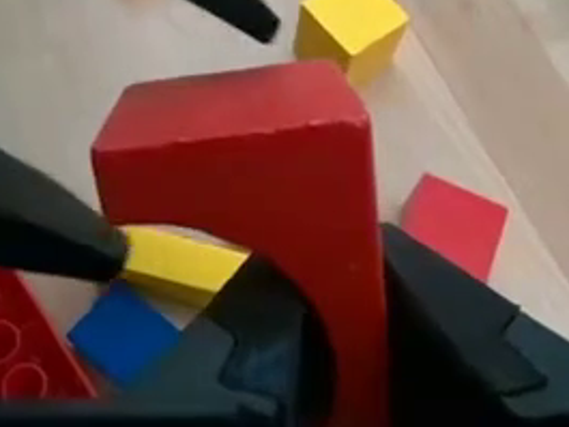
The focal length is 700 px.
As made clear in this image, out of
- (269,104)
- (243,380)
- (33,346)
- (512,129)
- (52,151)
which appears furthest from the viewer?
(512,129)

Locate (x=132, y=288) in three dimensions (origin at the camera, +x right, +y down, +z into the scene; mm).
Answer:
(-52, 25, 238)

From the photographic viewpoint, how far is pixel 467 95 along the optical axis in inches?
11.11

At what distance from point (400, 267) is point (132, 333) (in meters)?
0.152

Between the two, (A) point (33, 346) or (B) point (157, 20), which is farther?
(B) point (157, 20)

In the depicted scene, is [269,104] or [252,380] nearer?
[252,380]

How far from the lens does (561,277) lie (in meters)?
0.258

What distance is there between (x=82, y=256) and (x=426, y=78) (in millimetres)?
216

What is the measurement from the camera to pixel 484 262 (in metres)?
0.225

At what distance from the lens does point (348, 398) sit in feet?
0.294

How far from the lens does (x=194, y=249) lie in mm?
225

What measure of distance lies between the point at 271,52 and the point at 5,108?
0.351 feet

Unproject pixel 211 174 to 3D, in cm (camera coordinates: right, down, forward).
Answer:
(-0.8, -0.4, 7.7)

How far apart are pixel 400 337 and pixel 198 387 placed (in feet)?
0.107

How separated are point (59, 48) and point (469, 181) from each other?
17.0cm

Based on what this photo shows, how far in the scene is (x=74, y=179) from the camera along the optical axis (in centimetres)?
25.5

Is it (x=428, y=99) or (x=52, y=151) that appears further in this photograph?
(x=428, y=99)

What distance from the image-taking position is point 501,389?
0.202 ft

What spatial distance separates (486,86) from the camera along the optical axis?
0.284 metres

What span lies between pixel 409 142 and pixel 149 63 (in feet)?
0.354

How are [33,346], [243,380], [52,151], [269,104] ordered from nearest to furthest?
[243,380], [269,104], [33,346], [52,151]

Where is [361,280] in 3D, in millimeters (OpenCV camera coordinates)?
(9, 8, 83)

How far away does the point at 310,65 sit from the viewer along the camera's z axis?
9.8 centimetres
